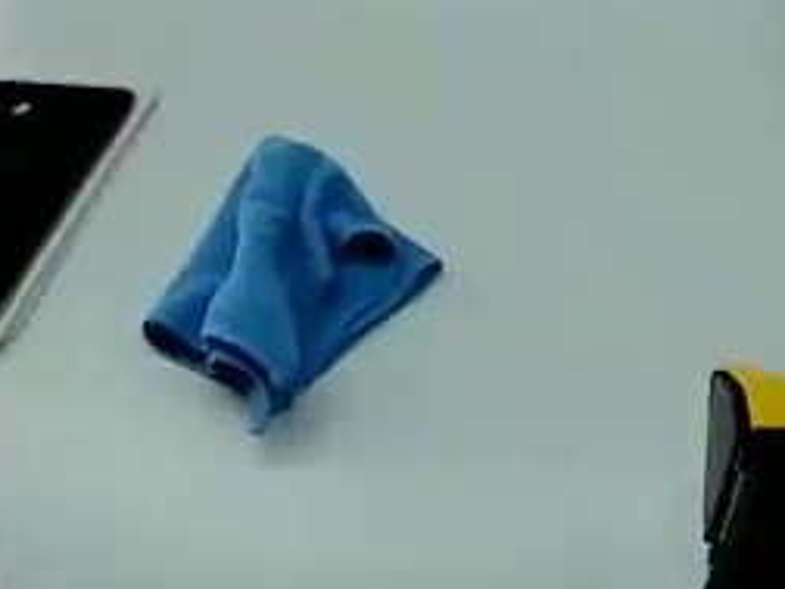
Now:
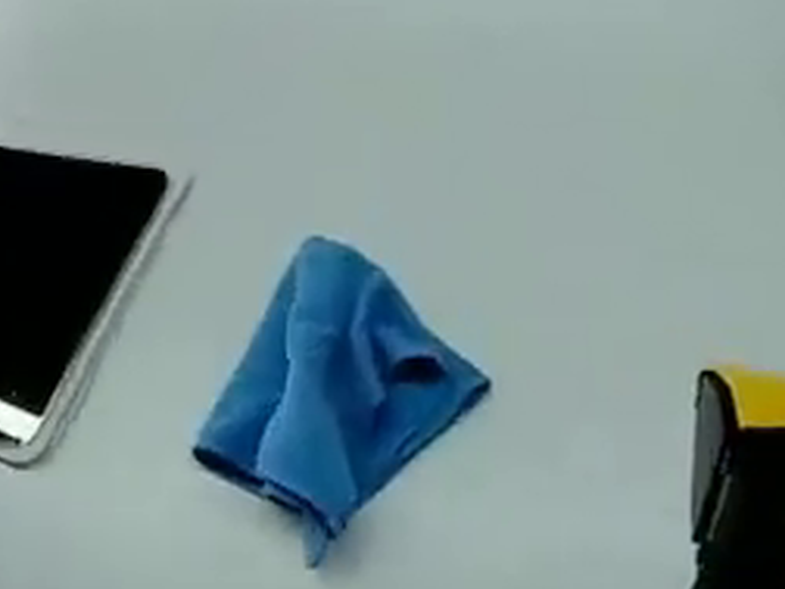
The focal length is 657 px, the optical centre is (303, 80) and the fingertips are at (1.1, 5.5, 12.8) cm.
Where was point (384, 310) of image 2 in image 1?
[336, 196]
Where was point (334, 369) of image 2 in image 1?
[284, 247]
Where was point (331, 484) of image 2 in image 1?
[278, 353]
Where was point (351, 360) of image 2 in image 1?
[301, 239]
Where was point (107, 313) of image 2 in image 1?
[70, 213]
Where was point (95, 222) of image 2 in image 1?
[61, 137]
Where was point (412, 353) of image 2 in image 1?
[360, 230]
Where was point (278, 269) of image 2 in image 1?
[236, 167]
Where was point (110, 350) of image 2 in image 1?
[70, 247]
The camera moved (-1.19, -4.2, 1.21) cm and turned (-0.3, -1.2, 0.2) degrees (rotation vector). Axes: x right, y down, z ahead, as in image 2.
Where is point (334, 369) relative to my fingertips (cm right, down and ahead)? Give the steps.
In image 1: (284, 247)
Lens distortion: too large to triangulate
Depth: about 20.7 cm
Right of the camera: about 1.1 cm
Down from the camera: about 9.8 cm
From the fingertips = (right, down, depth) - fingertips = (1.1, 9.8, 20.7) - (1.1, 5.5, 12.8) = (0.0, 4.3, 7.9) cm
Between the fingers? no
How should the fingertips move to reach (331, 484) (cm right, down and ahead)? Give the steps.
In image 1: (278, 353)
Lens distortion: too large to triangulate
Depth: about 16.5 cm
Right of the camera: about 0.8 cm
Down from the camera: about 11.8 cm
From the fingertips = (right, down, depth) - fingertips = (0.8, 11.8, 16.5) - (1.1, 5.5, 12.8) = (-0.3, 6.3, 3.7) cm
Between the fingers? no
